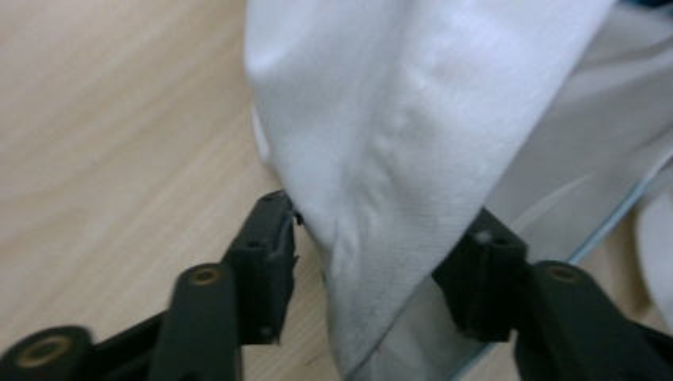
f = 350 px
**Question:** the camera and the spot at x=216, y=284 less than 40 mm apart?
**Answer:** No.

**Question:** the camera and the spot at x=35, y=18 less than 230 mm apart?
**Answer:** Yes.

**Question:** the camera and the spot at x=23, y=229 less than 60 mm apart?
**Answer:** No.

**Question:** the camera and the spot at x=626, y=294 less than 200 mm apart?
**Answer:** Yes.

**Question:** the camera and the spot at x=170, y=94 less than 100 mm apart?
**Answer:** No.

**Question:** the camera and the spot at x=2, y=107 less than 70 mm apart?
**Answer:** No.

